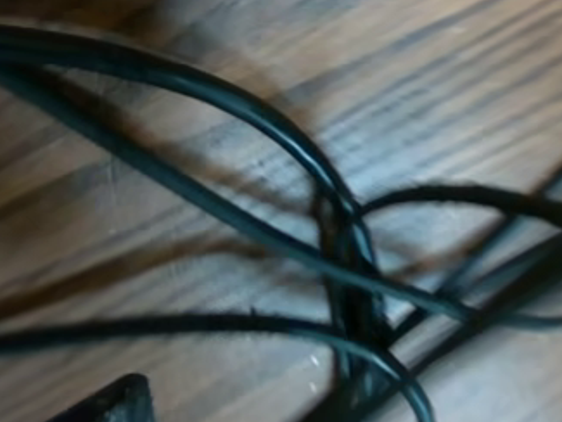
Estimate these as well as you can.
Input: I'd like to know how much farther the knot seen at <357, 279> is than the spot at <23, 213> from where the camera is.
Output: 24 mm
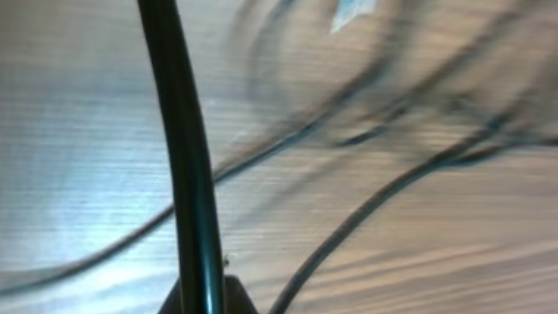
Input: I'd like to know how much farther the spot at <333, 282> is than the spot at <311, 100> from where the camera is.
Output: 62 mm
